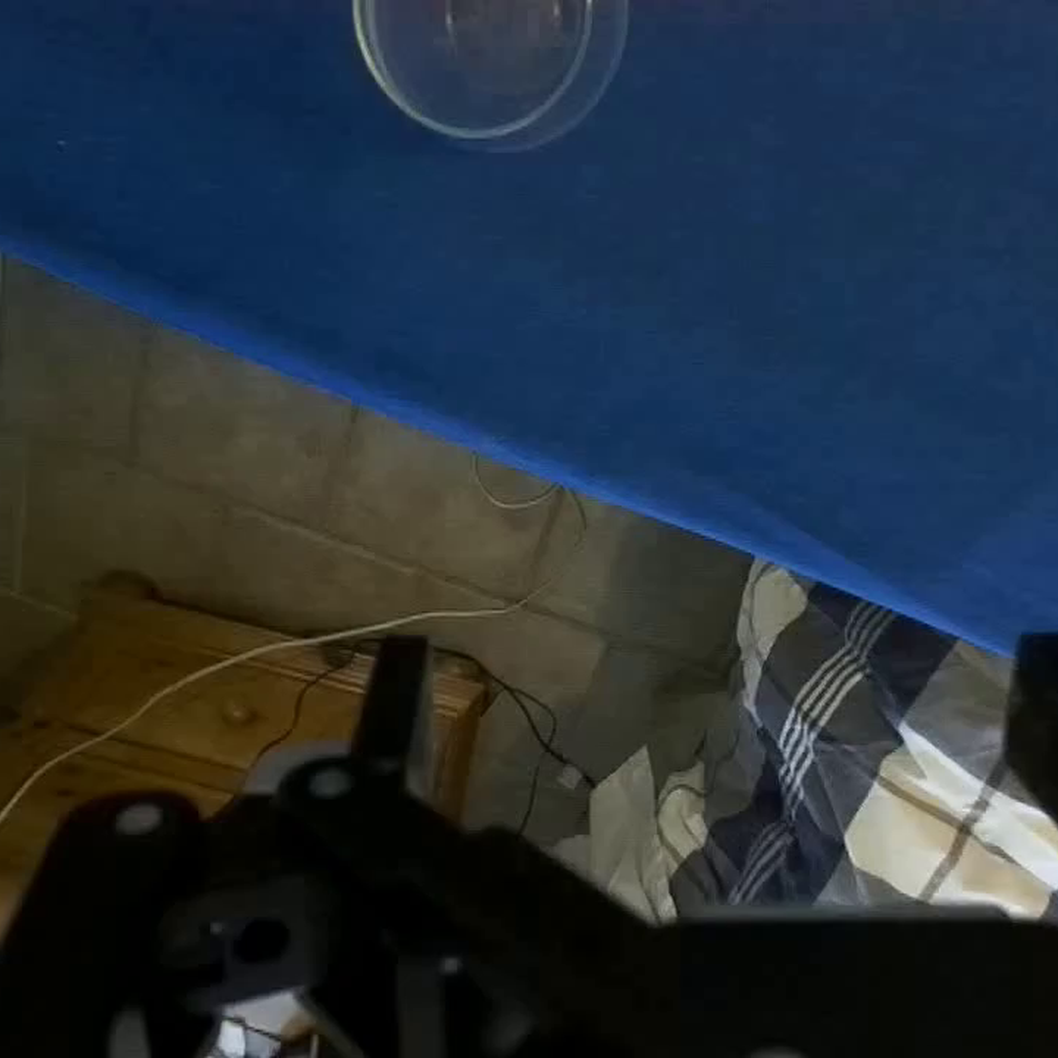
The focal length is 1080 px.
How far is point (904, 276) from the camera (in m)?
0.447
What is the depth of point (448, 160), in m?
0.448
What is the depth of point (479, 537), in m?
1.682
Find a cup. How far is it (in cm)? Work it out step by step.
Position in the image: (487, 88)
Opposite edges: (372, 75), (614, 75)
Span in the image = 614 - 372 = 242 px
True span: about 9.4 cm
Distance = focal length * true span / span in the image = 1080 * 9.4 / 242 = 42.0 cm
